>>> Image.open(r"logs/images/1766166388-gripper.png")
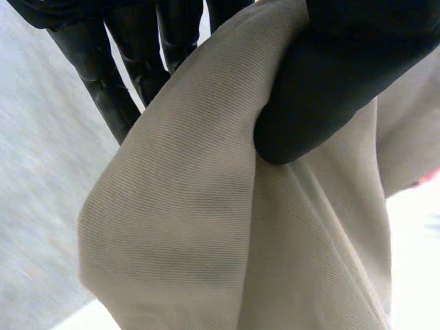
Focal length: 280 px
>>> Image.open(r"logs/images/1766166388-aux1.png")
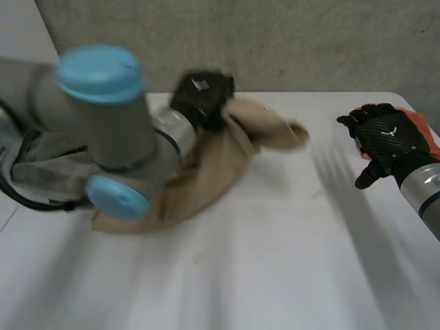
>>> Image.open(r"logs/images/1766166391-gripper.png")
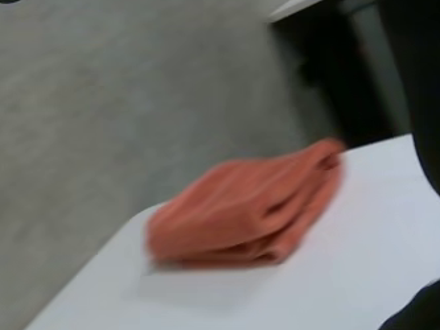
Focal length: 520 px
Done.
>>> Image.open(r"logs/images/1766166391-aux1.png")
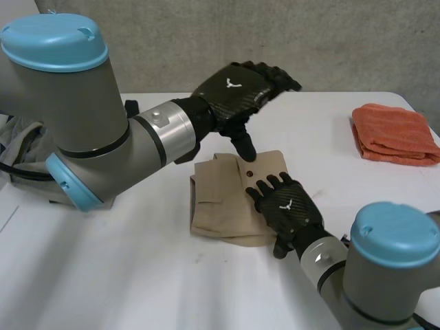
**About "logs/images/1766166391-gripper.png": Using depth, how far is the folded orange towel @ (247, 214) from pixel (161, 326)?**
14.7 centimetres.

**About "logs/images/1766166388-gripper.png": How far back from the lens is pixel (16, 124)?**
49.2 centimetres.

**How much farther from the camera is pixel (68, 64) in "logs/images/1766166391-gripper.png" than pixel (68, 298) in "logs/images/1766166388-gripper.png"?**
37.4 centimetres.

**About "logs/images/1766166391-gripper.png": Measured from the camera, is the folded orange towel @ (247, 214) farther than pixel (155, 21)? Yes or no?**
No.

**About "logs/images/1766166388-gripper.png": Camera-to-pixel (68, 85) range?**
53.8 centimetres.

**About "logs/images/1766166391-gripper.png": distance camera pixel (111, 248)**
82.7 centimetres.

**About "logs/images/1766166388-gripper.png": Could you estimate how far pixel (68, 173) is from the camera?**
53.1 centimetres.

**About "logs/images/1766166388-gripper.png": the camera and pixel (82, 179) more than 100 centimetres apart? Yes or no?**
No.

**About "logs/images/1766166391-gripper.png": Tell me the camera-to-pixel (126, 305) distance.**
61.7 centimetres.

